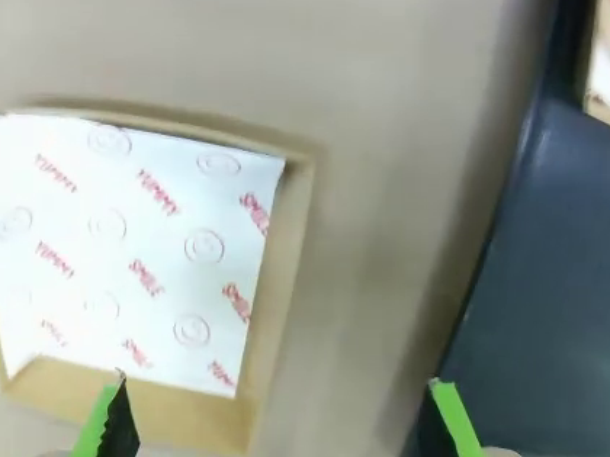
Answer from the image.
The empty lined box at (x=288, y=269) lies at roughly 238 millimeters from the camera.
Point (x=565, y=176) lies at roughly 220 millimeters from the camera.
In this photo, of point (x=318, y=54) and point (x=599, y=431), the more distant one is point (x=599, y=431).
